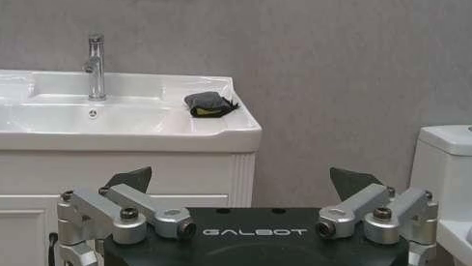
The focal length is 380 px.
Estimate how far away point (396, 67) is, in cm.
124.0
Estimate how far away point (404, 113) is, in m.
1.276
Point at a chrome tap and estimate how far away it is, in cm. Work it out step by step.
Location: (94, 66)
Edge pixels: (93, 34), (95, 100)
Apparent span = √((95 - 93)² + (100 - 34)²) = 66 px
Real span ≈ 18.8 cm
Distance from the camera = focal length × real span / apparent span = 380 × 18.8 / 66 = 108.2 cm
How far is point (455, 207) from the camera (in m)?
1.159
